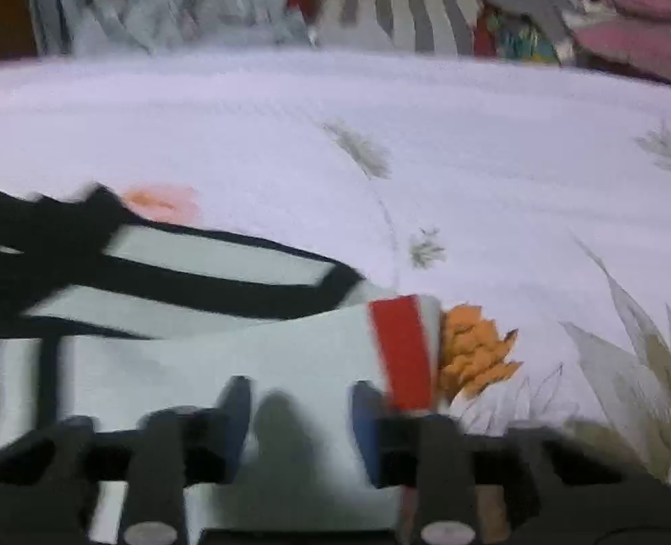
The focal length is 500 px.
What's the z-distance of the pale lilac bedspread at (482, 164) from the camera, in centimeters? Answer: It's roughly 28.3 cm from the lens.
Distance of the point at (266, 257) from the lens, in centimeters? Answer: I'd estimate 22.8 cm.
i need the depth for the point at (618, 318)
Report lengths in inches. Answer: Close to 8.2 in.
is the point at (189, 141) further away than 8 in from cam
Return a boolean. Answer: true
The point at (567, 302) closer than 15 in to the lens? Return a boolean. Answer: true
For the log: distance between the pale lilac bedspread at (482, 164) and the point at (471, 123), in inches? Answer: Just about 1.7 in.
